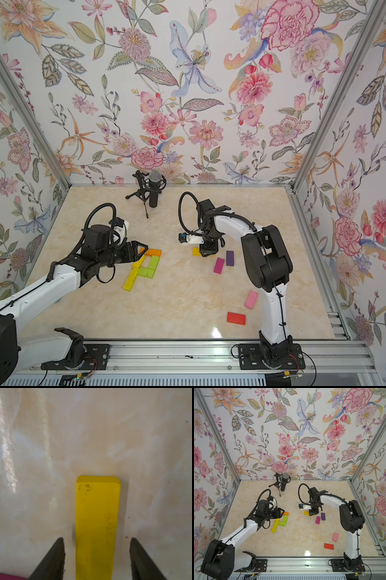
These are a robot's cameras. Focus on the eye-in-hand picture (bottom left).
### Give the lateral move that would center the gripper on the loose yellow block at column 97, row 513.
0.003 m to the left or so.

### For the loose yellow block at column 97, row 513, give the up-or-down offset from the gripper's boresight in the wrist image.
About 0.025 m up.

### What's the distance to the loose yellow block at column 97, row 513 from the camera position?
0.090 m, roughly.

